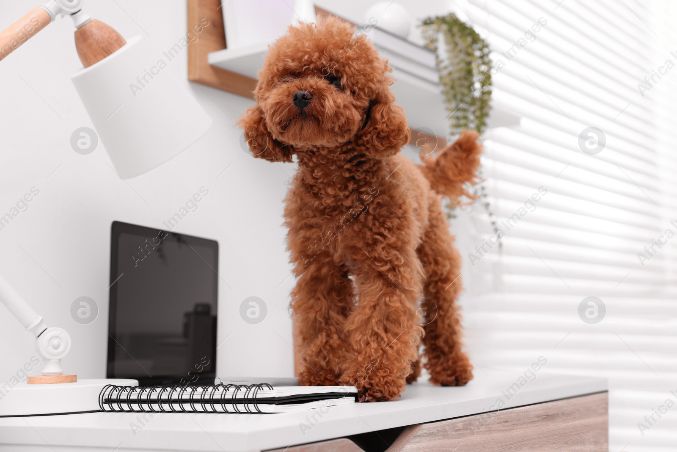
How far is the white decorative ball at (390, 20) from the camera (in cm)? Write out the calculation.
Endpoints: (366, 11), (410, 27)
True size: about 14.6 cm
Apparent size = sqrt((410 - 366)^2 + (27 - 11)^2) = 47 px
Focal length: about 570 px
Depth = focal length * true size / apparent size = 570 * 14.6 / 47 = 177.1 cm
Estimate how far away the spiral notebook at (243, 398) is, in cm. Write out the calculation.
Endpoints: (98, 398), (357, 398)
True size: about 36.4 cm
Apparent size = 357 - 98 = 259 px
Depth = focal length * true size / apparent size = 570 * 36.4 / 259 = 80.1 cm
